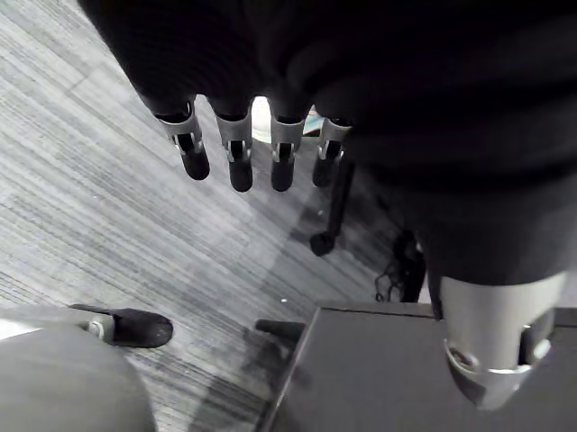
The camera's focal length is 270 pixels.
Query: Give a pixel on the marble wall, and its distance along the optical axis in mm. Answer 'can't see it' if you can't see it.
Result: can't see it
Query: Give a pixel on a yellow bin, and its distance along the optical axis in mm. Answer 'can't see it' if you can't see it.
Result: can't see it
